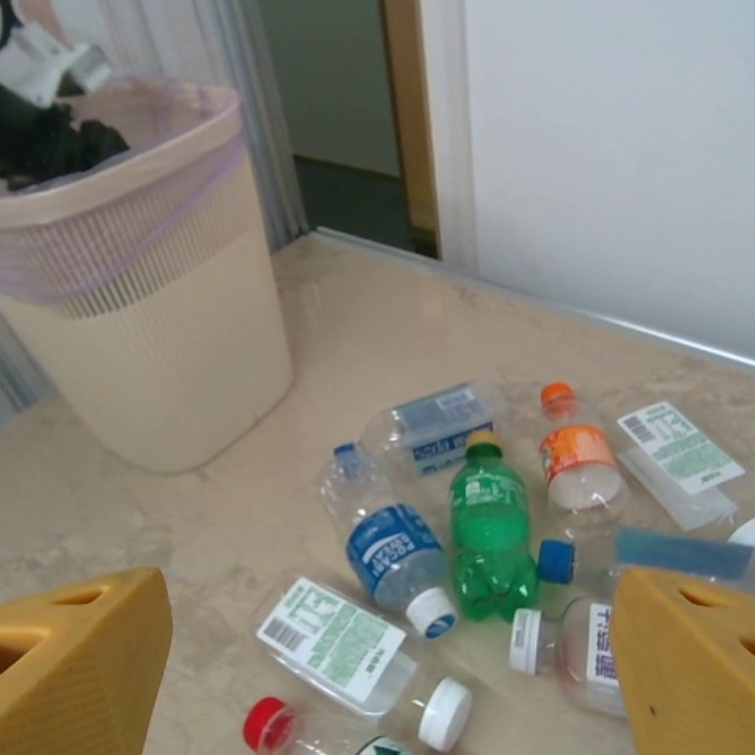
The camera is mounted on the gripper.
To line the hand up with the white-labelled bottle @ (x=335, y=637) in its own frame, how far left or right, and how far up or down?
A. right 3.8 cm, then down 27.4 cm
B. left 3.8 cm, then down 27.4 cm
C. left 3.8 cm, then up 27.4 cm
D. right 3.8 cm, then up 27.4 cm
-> B
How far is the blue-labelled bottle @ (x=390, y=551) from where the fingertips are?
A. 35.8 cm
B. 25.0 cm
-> A
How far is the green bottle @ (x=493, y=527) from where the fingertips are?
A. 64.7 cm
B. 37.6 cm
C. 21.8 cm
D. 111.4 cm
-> B
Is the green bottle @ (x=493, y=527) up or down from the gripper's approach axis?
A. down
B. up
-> A
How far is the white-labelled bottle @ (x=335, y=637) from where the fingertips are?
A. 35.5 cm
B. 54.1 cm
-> A
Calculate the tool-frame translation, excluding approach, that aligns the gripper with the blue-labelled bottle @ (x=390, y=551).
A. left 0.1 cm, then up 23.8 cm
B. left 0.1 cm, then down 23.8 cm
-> B
